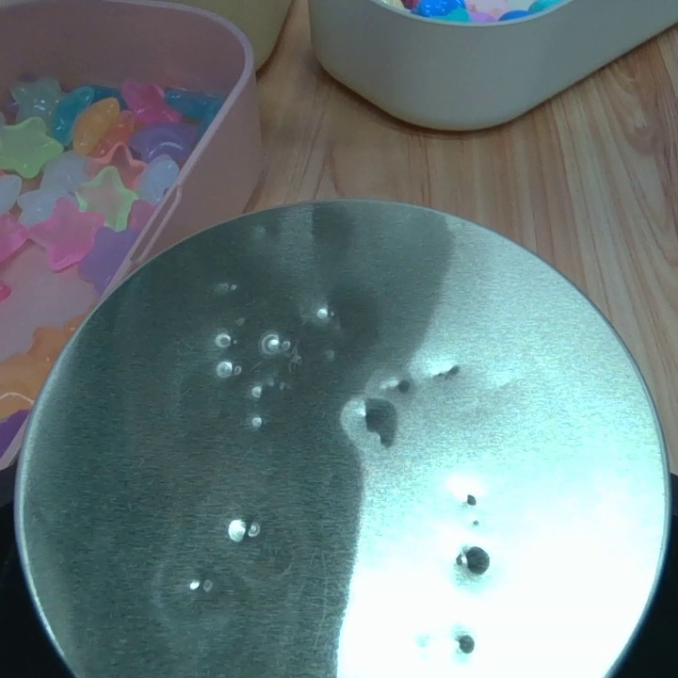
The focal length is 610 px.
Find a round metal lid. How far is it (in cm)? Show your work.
Pixel: (342, 474)
Endpoints: (25, 439), (661, 439)
Apparent span = 661 - 25 = 636 px
Actual span ≈ 7.8 cm
Distance = focal length * actual span / apparent span = 610 * 7.8 / 636 = 7.5 cm
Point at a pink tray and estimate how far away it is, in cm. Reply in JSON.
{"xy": [82, 40], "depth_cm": 21.0}
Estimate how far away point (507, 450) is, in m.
0.073
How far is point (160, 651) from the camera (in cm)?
6.3
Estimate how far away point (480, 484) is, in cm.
7.1
